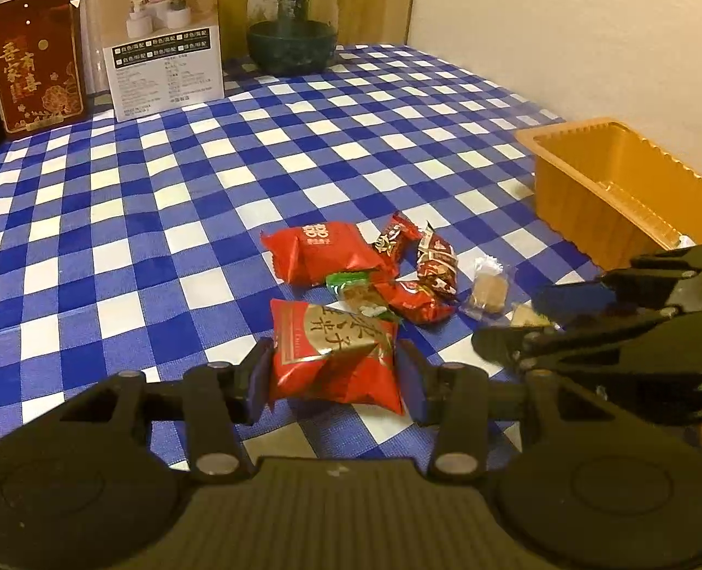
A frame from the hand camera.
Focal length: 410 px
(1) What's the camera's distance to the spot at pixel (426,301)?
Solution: 216 mm.
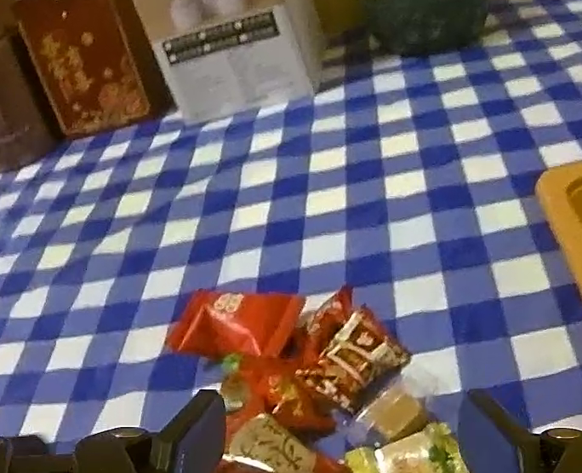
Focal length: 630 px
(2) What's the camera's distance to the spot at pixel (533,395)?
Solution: 264 mm.
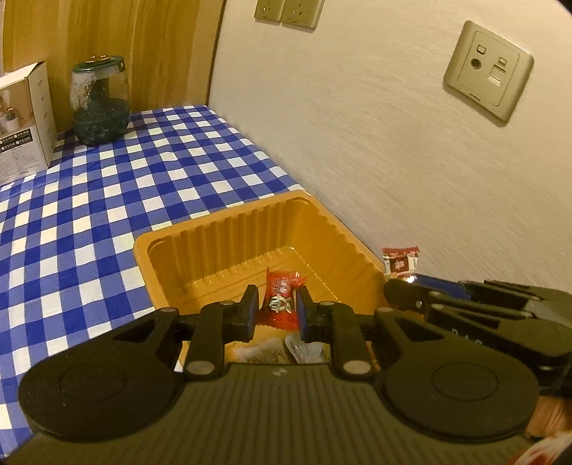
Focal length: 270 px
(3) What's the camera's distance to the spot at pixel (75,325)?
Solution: 202 mm.
